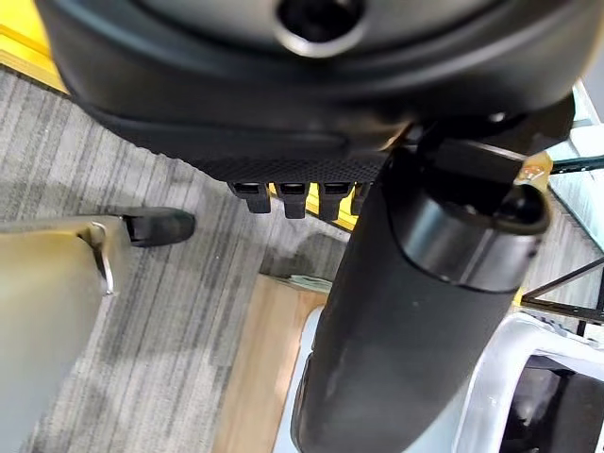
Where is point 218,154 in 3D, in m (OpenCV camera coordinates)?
(-0.024, -0.021, 0.070)

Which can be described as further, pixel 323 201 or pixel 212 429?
pixel 212 429

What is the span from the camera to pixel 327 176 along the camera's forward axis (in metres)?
0.093

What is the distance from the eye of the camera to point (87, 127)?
473 millimetres

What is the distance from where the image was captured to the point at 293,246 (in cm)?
69.4

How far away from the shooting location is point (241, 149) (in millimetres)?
68

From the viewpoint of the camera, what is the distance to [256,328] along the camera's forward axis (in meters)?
0.595

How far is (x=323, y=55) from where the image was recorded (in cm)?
4.6

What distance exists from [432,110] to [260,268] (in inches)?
24.39

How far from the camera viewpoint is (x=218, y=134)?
60mm

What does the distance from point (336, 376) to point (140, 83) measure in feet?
0.290

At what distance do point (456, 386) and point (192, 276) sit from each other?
56.9 cm

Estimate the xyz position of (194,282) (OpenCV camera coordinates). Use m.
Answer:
(-0.244, 0.088, 0.575)

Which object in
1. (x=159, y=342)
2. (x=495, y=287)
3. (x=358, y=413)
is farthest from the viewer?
(x=159, y=342)

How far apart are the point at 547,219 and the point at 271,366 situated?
0.533 metres

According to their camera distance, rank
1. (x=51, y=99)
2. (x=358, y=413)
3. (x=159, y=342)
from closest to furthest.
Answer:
(x=358, y=413), (x=51, y=99), (x=159, y=342)

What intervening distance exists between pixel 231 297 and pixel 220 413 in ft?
0.838

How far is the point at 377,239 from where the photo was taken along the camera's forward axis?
6.9 centimetres

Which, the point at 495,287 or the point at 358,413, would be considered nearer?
the point at 495,287

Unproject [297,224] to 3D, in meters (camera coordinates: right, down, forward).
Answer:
(-0.045, -0.035, 0.693)

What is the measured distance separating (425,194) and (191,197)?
22.35 inches

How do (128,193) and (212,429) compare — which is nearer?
(128,193)

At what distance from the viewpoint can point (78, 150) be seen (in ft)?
1.540
